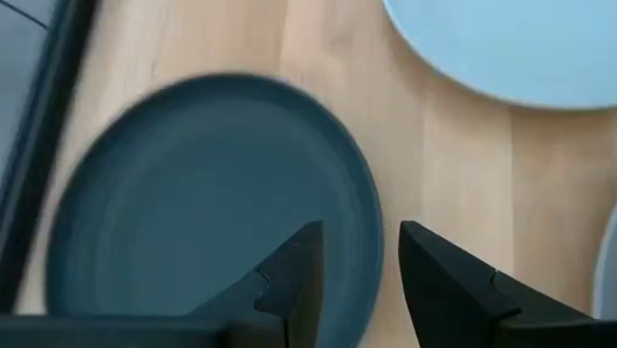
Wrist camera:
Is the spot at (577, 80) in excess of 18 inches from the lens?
no
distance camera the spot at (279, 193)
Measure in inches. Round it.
Close to 9 inches.
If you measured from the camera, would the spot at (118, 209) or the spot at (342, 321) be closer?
The spot at (342, 321) is in front.
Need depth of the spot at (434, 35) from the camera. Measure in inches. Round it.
Roughly 8 inches from the viewpoint.
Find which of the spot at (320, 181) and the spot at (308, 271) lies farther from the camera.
It would be the spot at (320, 181).
